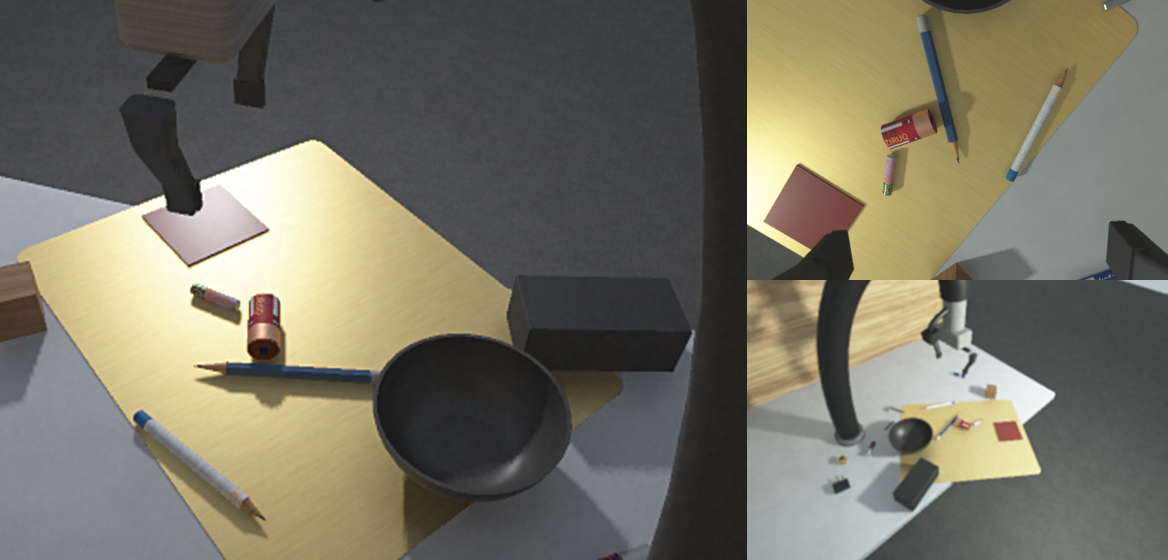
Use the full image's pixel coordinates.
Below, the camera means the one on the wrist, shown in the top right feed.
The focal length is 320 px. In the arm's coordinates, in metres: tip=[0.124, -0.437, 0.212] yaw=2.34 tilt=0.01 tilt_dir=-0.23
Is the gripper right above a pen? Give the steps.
Pen: at (1036, 127)
Going straight down, the gripper lands at: (973, 120)
Error right in the image: about 0.064 m
Error up in the image: about -0.007 m
Image right, in the arm's axes = (cos(yaw), sin(yaw)) = (cos(2.34), sin(2.34)) = (-0.696, 0.718)
Image up, in the arm's axes = (-sin(yaw), cos(yaw)) = (-0.718, -0.696)
Move = error right * image right + error up * image up = 0.064 * (-0.696, 0.718) + (-0.007) * (-0.718, -0.696) = (-0.040, 0.051) m
New position = tip + move = (0.124, -0.437) + (-0.040, 0.051) = (0.084, -0.386) m
Distance to move = sqrt((-0.040)^2 + 0.051^2) = 0.065 m
Lined up (within 0.02 m)? 0.065 >= 0.02, so no
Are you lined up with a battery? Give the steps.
Battery: at (909, 129)
Going straight down, the gripper lands at: (973, 120)
Error right in the image: about -0.061 m
Error up in the image: about 0.000 m
Image right, in the arm's axes = (cos(yaw), sin(yaw)) = (cos(2.34), sin(2.34)) = (-0.696, 0.718)
Image up, in the arm's axes = (-sin(yaw), cos(yaw)) = (-0.718, -0.696)
Move = error right * image right + error up * image up = -0.061 * (-0.696, 0.718) + 0.000 * (-0.718, -0.696) = (0.042, -0.044) m
New position = tip + move = (0.124, -0.437) + (0.042, -0.044) = (0.166, -0.481) m
Distance to move = sqrt(0.042^2 + (-0.044)^2) = 0.061 m
Lined up (within 0.02 m)? 0.061 >= 0.02, so no
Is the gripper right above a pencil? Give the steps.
Pencil: at (938, 82)
Going straight down, the gripper lands at: (973, 120)
Error right in the image: about -0.032 m
Error up in the image: about 0.042 m
Image right, in the arm's axes = (cos(yaw), sin(yaw)) = (cos(2.34), sin(2.34)) = (-0.696, 0.718)
Image up, in the arm's axes = (-sin(yaw), cos(yaw)) = (-0.718, -0.696)
Move = error right * image right + error up * image up = -0.032 * (-0.696, 0.718) + 0.042 * (-0.718, -0.696) = (-0.008, -0.052) m
New position = tip + move = (0.124, -0.437) + (-0.008, -0.052) = (0.116, -0.489) m
Distance to move = sqrt((-0.008)^2 + (-0.052)^2) = 0.053 m
Lined up (within 0.02 m)? 0.053 >= 0.02, so no
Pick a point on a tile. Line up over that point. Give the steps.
Tile: at (811, 209)
Going straight down, the gripper lands at: (973, 120)
Error right in the image: about -0.184 m
Error up in the image: about -0.093 m
Image right, in the arm's axes = (cos(yaw), sin(yaw)) = (cos(2.34), sin(2.34)) = (-0.696, 0.718)
Image up, in the arm's axes = (-sin(yaw), cos(yaw)) = (-0.718, -0.696)
Move = error right * image right + error up * image up = -0.184 * (-0.696, 0.718) + (-0.093) * (-0.718, -0.696) = (0.195, -0.067) m
New position = tip + move = (0.124, -0.437) + (0.195, -0.067) = (0.319, -0.504) m
Distance to move = sqrt(0.195^2 + (-0.067)^2) = 0.206 m
Lined up before moving (within 0.02 m)? 0.206 >= 0.02, so no
